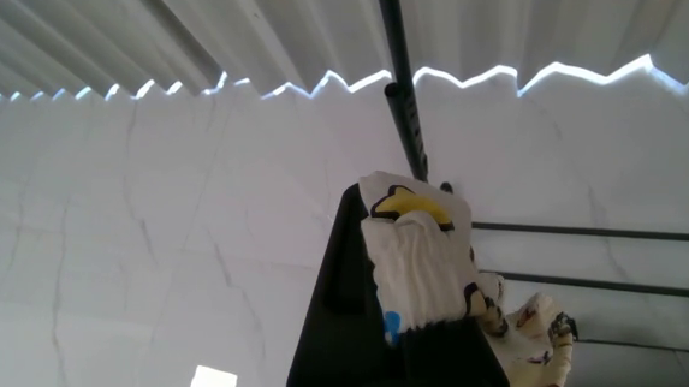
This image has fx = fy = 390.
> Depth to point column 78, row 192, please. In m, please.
1.68 metres or so.
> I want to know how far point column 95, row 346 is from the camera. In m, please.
1.34 metres or so.
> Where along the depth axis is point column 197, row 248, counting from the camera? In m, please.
Maybe 1.39 metres.
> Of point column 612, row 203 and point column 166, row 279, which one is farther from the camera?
point column 166, row 279
